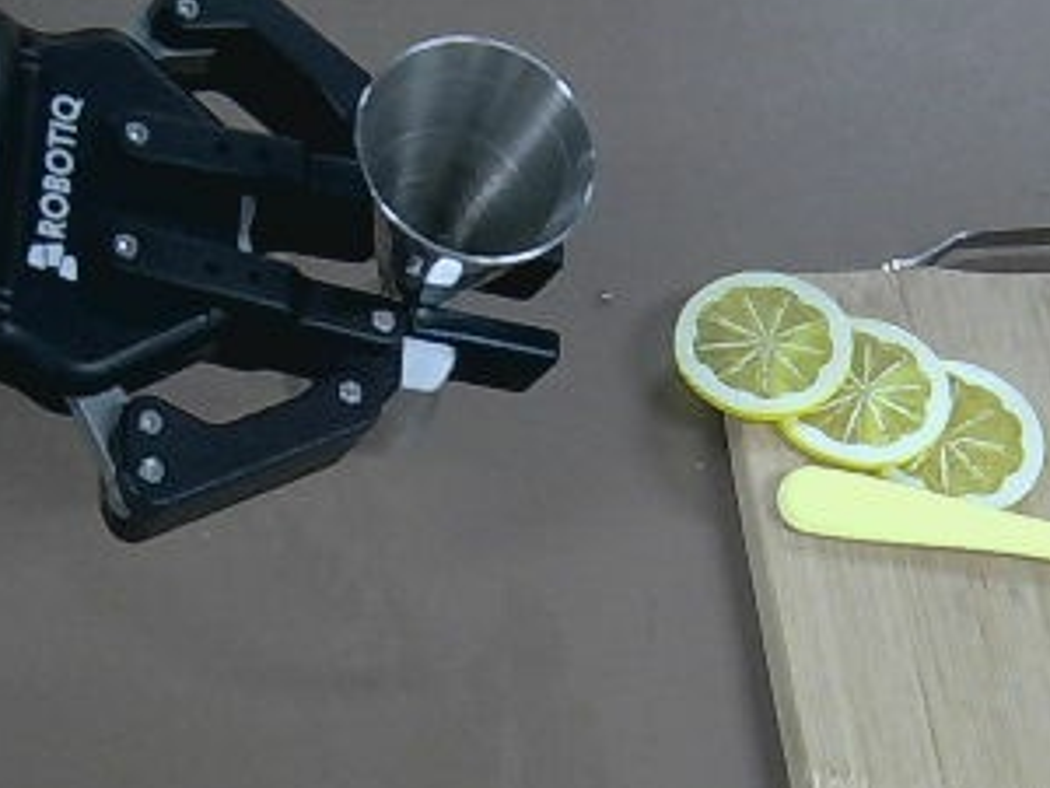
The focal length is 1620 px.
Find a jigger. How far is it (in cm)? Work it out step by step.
Location: (470, 134)
Edge pixels: (370, 182), (591, 143)
Size in pixels = √((591 − 370)² + (182 − 143)²) = 224 px
Actual size ≈ 4.7 cm
Depth = focal length × actual size ÷ size in pixels = 1620 × 4.7 ÷ 224 = 34.0 cm
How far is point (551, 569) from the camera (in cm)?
52.7
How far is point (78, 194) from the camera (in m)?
0.322
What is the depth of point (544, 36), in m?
0.616
